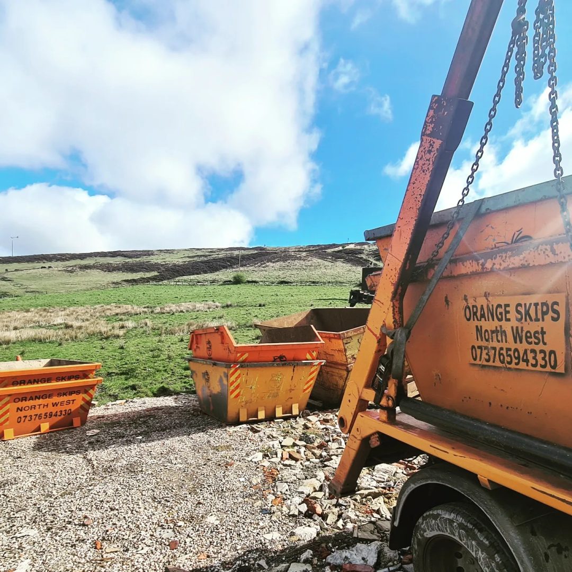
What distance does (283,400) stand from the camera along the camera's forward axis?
6367 millimetres

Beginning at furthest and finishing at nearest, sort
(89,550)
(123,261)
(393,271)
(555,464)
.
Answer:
(123,261) → (89,550) → (393,271) → (555,464)

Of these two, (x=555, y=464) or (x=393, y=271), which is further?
(x=393, y=271)

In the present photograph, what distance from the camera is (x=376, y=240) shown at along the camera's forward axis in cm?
295

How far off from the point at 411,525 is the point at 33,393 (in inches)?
220

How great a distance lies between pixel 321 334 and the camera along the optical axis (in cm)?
691

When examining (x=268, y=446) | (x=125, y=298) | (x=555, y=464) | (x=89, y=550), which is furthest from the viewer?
(x=125, y=298)

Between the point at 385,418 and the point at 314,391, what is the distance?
4897mm

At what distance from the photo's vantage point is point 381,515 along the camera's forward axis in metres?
3.68

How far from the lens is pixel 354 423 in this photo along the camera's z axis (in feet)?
9.45

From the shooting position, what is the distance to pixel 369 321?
9.07ft

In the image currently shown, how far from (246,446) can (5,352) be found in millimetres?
13055

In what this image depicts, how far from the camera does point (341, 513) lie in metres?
3.73

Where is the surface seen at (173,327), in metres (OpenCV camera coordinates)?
(-5.36, 1.95, 18.86)

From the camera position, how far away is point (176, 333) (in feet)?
56.3

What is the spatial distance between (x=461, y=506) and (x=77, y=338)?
18042mm

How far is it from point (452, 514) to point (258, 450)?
3.50 m

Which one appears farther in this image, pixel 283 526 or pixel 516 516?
pixel 283 526

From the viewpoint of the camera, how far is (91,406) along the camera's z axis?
7.67m

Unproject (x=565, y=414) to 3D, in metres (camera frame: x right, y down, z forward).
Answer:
(1.33, 0.61, 1.88)

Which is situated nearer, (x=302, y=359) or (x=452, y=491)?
(x=452, y=491)

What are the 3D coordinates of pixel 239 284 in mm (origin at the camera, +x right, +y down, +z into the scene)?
(-5943, -168, 50219)

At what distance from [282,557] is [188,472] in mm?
1853
